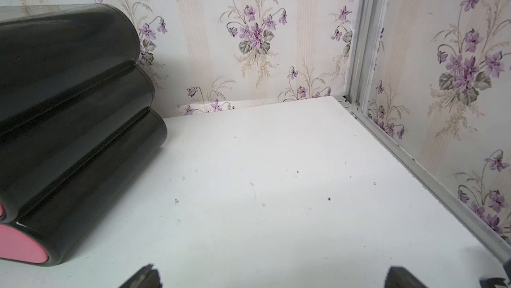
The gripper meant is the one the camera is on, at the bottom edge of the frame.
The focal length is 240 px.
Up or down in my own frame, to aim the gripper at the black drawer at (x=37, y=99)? up
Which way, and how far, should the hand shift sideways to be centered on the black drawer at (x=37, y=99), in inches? 7.3 to the left
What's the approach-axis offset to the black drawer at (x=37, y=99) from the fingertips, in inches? 4.7
